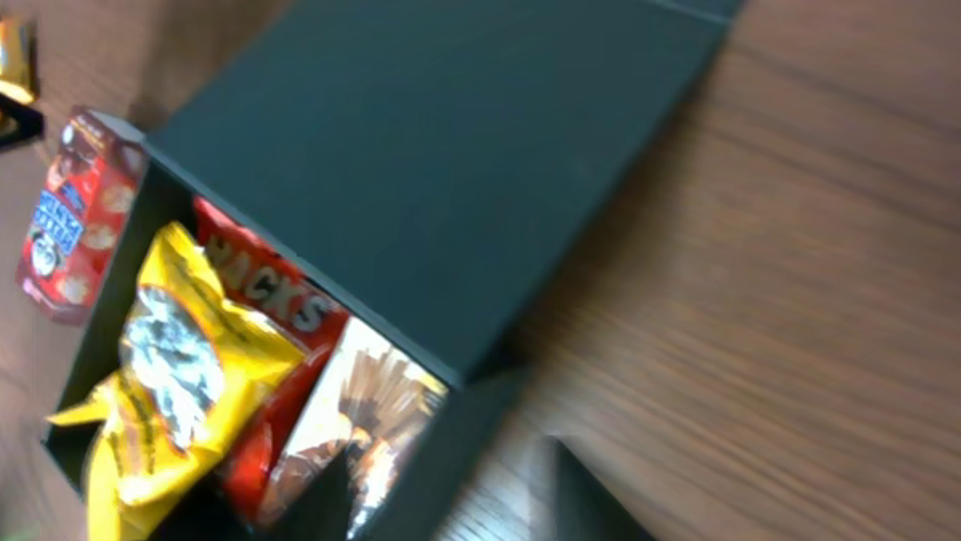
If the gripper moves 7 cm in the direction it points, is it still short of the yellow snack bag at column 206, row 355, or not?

yep

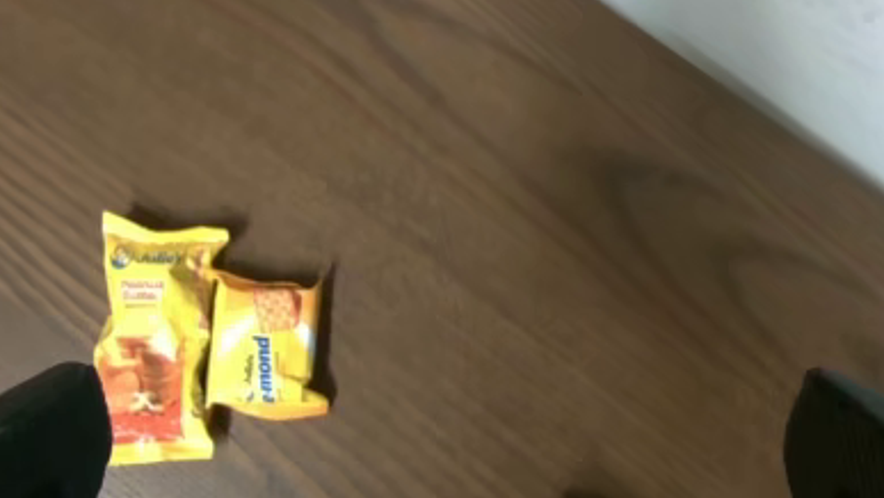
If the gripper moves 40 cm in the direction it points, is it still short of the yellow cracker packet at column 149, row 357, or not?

nope

